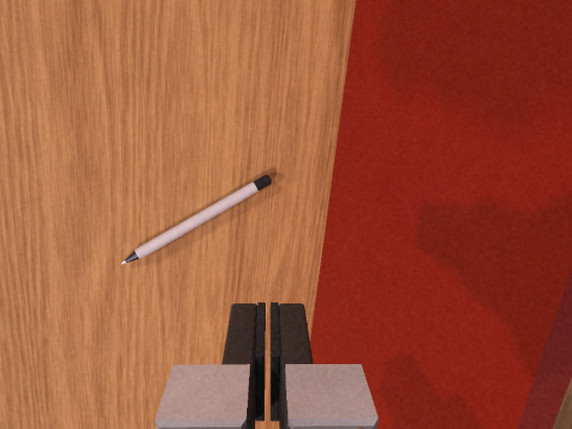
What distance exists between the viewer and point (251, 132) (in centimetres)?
26.3

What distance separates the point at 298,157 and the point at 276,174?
0.064 feet

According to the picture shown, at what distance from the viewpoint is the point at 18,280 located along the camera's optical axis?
24.3cm

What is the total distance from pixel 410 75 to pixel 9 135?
0.221 metres

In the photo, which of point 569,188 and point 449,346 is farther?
point 449,346

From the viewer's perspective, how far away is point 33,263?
243mm

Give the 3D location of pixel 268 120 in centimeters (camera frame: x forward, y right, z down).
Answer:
(26.4, -1.2, -6.2)

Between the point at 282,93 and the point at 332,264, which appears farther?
the point at 332,264

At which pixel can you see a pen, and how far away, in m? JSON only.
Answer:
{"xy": [199, 219], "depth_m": 0.261}

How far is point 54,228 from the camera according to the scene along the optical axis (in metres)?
0.241

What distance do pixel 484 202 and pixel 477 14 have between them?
0.078 metres

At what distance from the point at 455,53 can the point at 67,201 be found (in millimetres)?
226

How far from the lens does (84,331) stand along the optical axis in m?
0.267

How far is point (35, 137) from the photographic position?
223 millimetres

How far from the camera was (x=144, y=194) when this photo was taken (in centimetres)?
25.2

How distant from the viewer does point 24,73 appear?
0.212m

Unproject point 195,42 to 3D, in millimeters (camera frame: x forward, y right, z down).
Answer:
(235, -54, -102)
